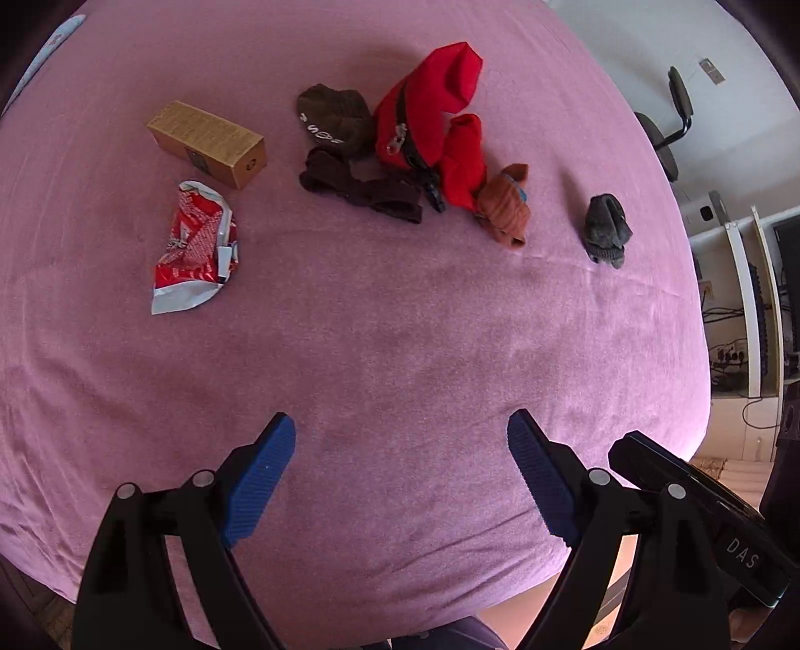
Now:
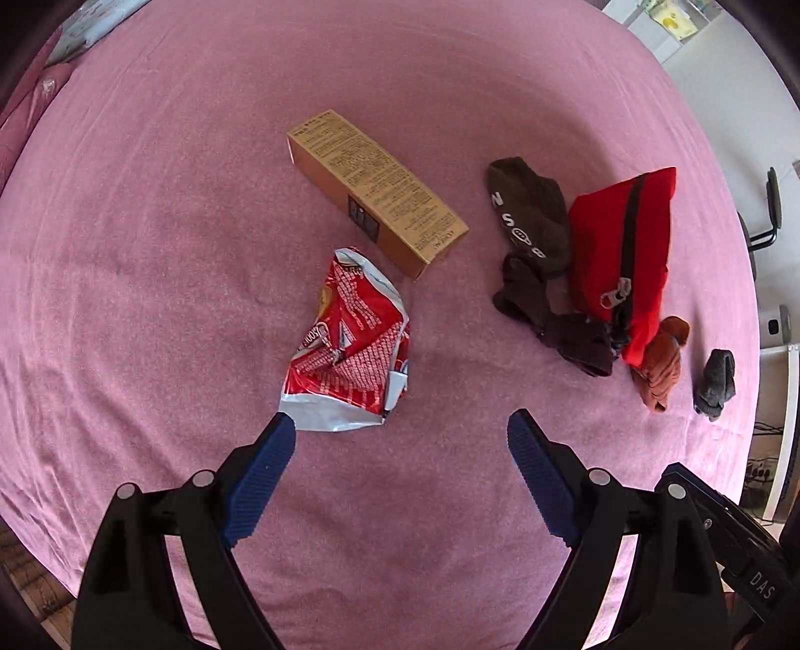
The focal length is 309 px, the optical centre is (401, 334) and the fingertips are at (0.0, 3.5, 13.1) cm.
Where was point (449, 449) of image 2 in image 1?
[284, 305]
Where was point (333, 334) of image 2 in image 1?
[177, 233]
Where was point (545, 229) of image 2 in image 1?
[342, 123]
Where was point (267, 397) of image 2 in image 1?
[149, 302]
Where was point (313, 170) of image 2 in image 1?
[166, 142]
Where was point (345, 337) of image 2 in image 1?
[184, 231]
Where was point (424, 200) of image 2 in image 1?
[231, 131]
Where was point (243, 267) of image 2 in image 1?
[129, 222]
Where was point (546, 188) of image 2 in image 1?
[345, 97]
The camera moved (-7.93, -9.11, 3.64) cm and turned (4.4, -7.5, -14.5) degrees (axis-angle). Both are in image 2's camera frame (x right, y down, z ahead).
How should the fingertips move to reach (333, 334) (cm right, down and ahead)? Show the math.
Match in image 1: (177, 233)
Lens distortion: too large to triangulate
Depth by eye ≈ 15.8 cm
Right of the camera = (x - centre x) × depth / focal length = (333 - 401) × 15.8 / 309 = -3.5 cm
Down from the camera = (y - centre y) × depth / focal length = (334 - 334) × 15.8 / 309 = 0.0 cm
From the fingertips = (right, down, depth) - fingertips = (-3.5, 0.0, 15.8) - (0.0, 3.5, 13.1) = (-3.5, -3.5, 2.7) cm
Is that point where the fingertips would close? no
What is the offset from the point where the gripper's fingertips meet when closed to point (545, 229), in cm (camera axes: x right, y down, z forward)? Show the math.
Match in image 1: (342, 123)
Lens distortion: too large to triangulate
Depth by eye ≈ 19.8 cm
Right of the camera ≈ 10.5 cm
Down from the camera ≈ -7.7 cm
From the fingertips = (right, down, depth) - fingertips = (10.5, -7.7, 19.8) - (0.0, 3.5, 13.1) = (10.5, -11.2, 6.7) cm
Is that point where the fingertips would close? no
